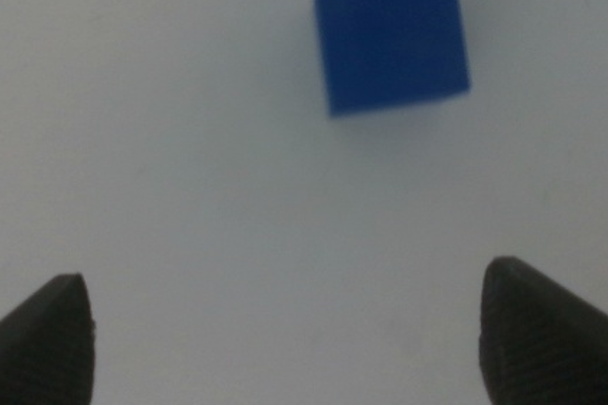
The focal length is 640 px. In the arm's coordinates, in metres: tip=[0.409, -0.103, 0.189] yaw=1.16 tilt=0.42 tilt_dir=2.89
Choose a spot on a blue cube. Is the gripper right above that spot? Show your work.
Blue cube: pixel (393, 33)
Going straight down, the gripper lands at: (313, 229)
Offset right in the picture ≈ 0.032 m
Offset up in the picture ≈ 0.072 m
Picture right, in the arm's axes = (cos(yaw), sin(yaw)) = (cos(1.16), sin(1.16)) = (0.399, 0.917)
Picture up, in the arm's axes = (-sin(yaw), cos(yaw)) = (-0.917, 0.399)
Move = offset right · picture right + offset up · picture up = 0.032 · (0.399, 0.917) + 0.072 · (-0.917, 0.399) = (-0.053, 0.058) m
Goal = tip + move = (0.409, -0.103) + (-0.053, 0.058) = (0.356, -0.045) m
Distance to move = √((-0.053)² + 0.058²) = 0.079 m
Lined up (within 0.02 m)? 0.079 ≥ 0.02, so no
